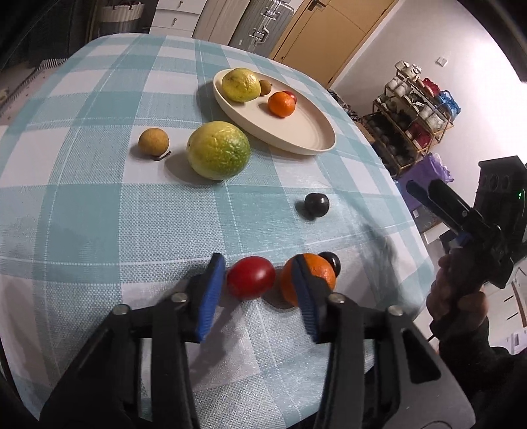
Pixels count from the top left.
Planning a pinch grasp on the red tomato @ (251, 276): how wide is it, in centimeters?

About 3.7 cm

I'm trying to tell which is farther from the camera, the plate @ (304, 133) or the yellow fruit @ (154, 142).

The plate

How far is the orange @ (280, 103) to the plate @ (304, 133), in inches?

About 2.7 in

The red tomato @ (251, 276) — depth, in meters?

About 0.135 m

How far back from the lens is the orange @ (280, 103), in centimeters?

About 31.2 cm

